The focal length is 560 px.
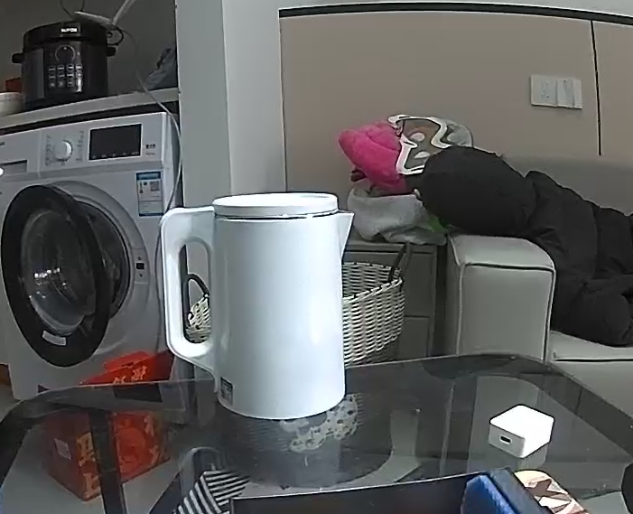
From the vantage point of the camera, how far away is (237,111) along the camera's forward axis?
1.352 metres

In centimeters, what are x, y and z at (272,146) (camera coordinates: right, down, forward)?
(-12.8, -33.5, 166.1)

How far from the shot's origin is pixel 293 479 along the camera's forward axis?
442 millimetres

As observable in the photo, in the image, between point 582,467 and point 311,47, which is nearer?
point 582,467

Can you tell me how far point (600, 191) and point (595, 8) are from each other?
0.609 m

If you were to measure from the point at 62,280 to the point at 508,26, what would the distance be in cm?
156.3

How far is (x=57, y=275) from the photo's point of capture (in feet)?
4.690

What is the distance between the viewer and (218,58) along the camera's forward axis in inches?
49.49

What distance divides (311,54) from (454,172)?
0.765m

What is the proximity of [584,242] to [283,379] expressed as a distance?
0.907 meters

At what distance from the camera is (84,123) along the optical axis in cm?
131.6

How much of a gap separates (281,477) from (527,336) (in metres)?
0.684

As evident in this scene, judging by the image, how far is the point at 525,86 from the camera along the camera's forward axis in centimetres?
161.8

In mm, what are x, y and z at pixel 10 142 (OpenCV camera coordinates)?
(-840, -342, 1364)

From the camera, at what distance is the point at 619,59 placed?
1.537 m

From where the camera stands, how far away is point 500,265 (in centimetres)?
97.3

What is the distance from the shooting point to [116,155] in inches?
51.14

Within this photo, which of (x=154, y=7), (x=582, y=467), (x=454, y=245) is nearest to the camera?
(x=582, y=467)

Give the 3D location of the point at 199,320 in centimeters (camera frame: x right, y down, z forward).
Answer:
(-24.2, 13.0, 112.7)

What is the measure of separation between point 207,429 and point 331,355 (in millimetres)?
153

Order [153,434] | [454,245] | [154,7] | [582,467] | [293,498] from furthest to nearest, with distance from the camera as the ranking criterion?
[154,7]
[454,245]
[153,434]
[582,467]
[293,498]

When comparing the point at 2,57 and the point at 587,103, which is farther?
the point at 2,57

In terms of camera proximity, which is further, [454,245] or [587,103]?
[587,103]
